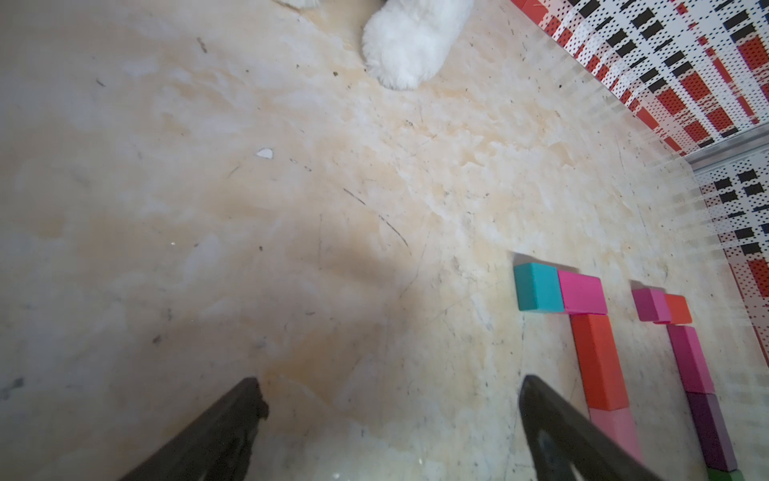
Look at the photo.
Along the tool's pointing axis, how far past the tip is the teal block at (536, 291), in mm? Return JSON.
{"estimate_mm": 83}

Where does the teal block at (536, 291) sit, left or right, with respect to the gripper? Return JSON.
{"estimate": "right"}

